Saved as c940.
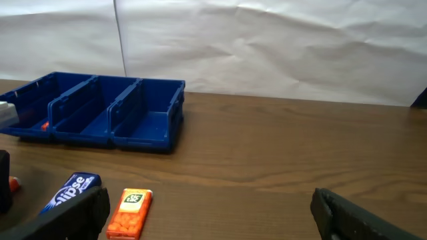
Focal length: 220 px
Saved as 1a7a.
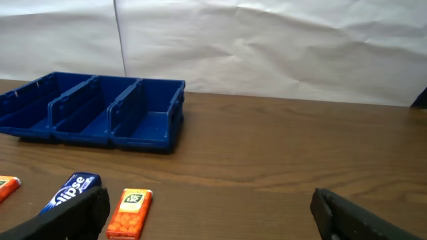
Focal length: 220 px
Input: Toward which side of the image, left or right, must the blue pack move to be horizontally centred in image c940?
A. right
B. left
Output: A.
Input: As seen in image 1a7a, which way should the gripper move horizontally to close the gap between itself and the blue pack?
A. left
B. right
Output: A.
